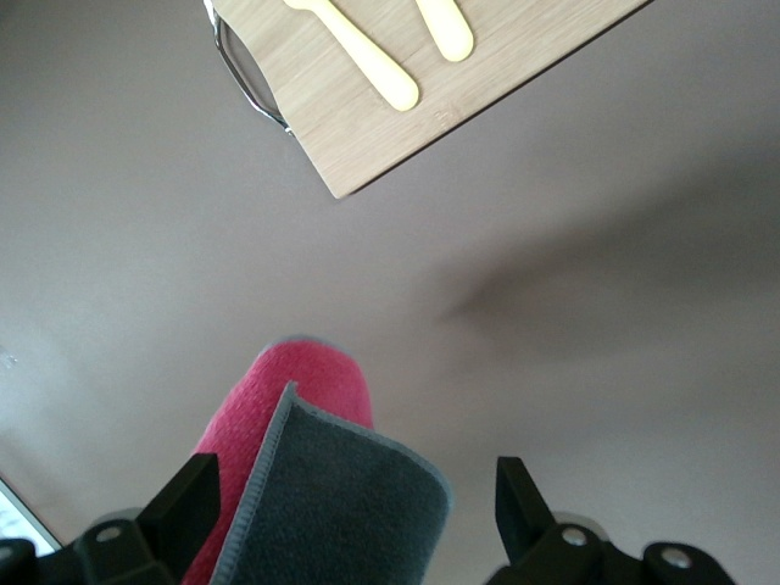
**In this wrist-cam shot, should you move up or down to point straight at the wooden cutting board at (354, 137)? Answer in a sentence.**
The gripper should go up.

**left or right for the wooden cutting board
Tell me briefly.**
Confirmed: left.

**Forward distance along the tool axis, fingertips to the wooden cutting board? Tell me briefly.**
About 204 millimeters.

